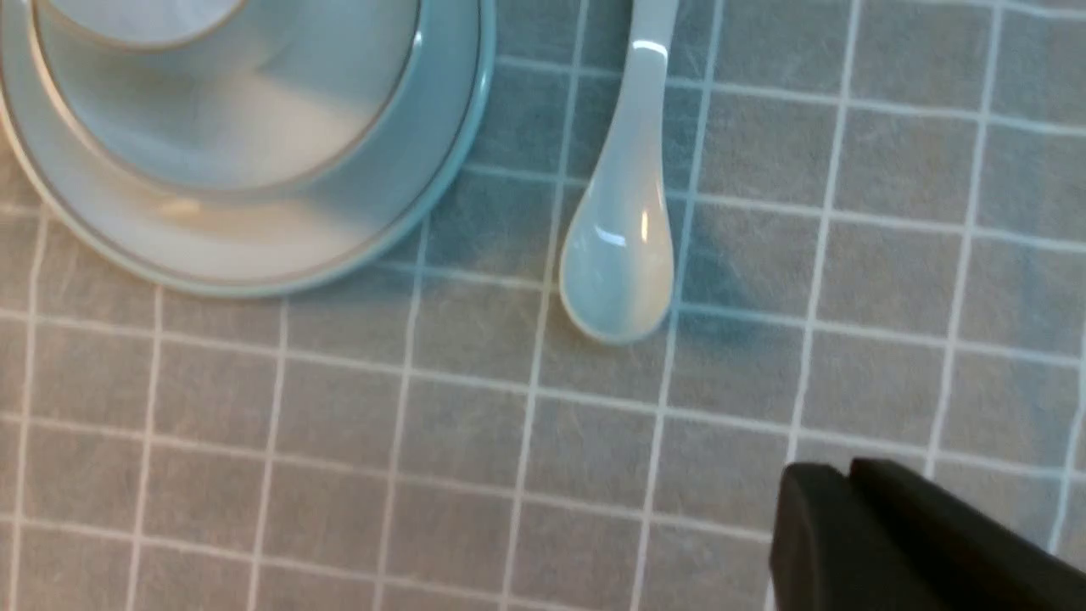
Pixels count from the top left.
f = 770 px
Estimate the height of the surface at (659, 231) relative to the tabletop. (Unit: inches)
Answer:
0.7 inches
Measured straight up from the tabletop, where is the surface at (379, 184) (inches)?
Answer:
0.7 inches
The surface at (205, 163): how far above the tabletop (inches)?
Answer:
1.7 inches
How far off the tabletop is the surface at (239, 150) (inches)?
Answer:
1.6 inches
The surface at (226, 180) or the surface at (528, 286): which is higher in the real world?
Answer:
the surface at (226, 180)
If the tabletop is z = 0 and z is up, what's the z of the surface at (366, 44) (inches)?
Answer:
1.5 inches
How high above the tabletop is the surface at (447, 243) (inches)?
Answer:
0.0 inches
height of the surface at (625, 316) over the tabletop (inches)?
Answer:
1.1 inches
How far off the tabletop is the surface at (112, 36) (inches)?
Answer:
3.4 inches
